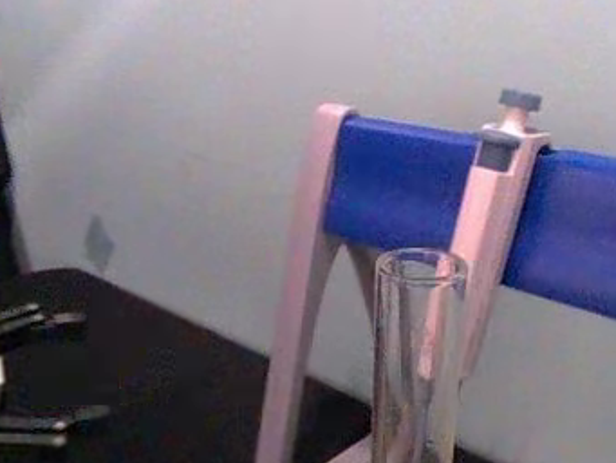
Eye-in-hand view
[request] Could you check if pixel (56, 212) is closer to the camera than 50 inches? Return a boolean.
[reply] true
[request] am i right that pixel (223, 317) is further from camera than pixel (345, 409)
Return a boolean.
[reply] true
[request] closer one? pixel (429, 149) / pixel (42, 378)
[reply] pixel (429, 149)
